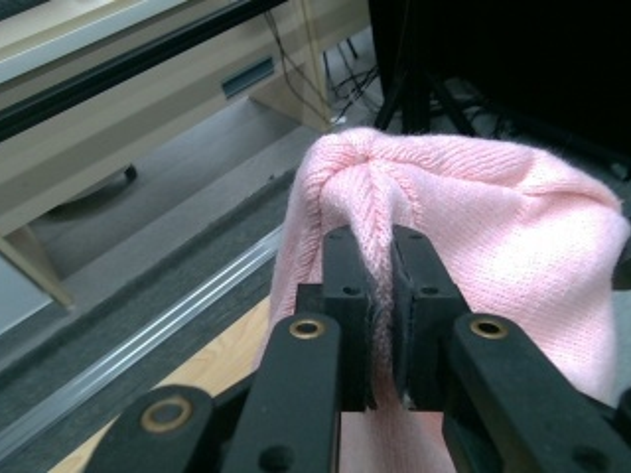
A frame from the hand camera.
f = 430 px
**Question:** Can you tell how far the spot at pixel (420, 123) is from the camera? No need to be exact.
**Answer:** about 163 centimetres

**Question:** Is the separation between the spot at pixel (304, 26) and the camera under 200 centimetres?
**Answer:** yes

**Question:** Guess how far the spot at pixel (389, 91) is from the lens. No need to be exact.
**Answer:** about 150 centimetres

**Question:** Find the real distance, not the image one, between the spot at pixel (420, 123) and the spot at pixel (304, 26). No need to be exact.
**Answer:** about 55 centimetres

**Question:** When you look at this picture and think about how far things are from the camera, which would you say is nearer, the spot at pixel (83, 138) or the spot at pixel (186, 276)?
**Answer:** the spot at pixel (83, 138)

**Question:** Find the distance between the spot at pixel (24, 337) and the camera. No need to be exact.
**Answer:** about 133 centimetres

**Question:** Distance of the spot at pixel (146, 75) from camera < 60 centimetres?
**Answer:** no

